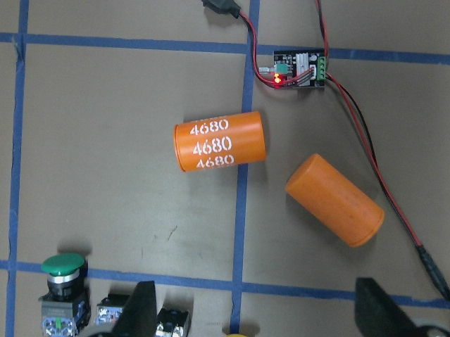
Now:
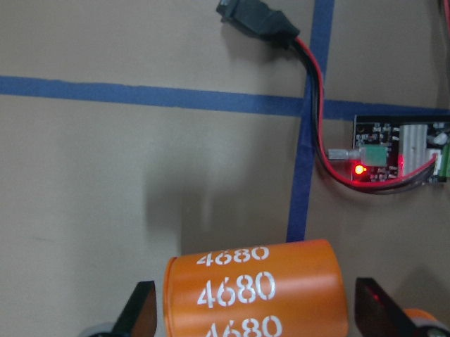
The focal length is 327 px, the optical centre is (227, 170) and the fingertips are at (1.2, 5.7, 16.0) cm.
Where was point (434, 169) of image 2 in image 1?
[312, 75]
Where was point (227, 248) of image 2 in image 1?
[205, 119]
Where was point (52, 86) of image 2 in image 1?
[116, 41]
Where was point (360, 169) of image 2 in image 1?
[278, 80]
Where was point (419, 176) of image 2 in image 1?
[304, 76]
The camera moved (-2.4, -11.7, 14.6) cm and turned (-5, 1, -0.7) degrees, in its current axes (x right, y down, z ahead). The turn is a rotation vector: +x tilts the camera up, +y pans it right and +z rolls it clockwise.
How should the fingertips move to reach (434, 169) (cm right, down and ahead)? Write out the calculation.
In image 1: (312, 75)
Lens distortion: small
Corrected for the turn = (312, 75) rotated by (5, -1, 0.7) degrees = (310, 45)
Parallax in x = 310 - 434 = -124 px
Pixels from centre = 310 - 227 = 83 px
Depth = (focal length * move right - pixels from centre * move ahead) / parallax = (327 * (-2.4) - 83 * 14.6) / (-124) = (-784.8 - 1211.8) / (-124) = -1996.6 / (-124) = 16.1 cm
Right of the camera = (x - centre x) * depth / focal length = (434 - 227) * 16.1 / 327 = 10.2 cm
Down from the camera = (y - centre y) * depth / focal length = (169 - 170) * 16.1 / 327 = 0.0 cm
Offset = (right, down, depth) - fingertips = (10.2, 0.0, 16.1) - (1.2, 5.7, 16.0) = (9.0, -5.7, 0.1) cm
Between the fingers? no
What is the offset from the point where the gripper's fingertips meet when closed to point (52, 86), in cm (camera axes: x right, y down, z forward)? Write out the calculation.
In image 1: (116, 41)
Lens distortion: small
Corrected for the turn = (116, 41) rotated by (5, -1, 0.7) degrees = (107, 4)
Parallax in y = 4 - 86 = -82 px
Pixels from centre = 4 - 170 = -166 px
Depth = (focal length * move down - pixels from centre * move ahead) / parallax = (327 * (-11.7) - (-166) * 14.6) / (-82) = (-3825.9 - (-2423.6)) / (-82) = -1402.3 / (-82) = 17.1 cm
Right of the camera = (x - centre x) * depth / focal length = (52 - 227) * 17.1 / 327 = -9.2 cm
Down from the camera = (y - centre y) * depth / focal length = (86 - 170) * 17.1 / 327 = -4.4 cm
Offset = (right, down, depth) - fingertips = (-9.2, -4.4, 17.1) - (1.2, 5.7, 16.0) = (-10.4, -10.1, 1.1) cm
Between the fingers? no
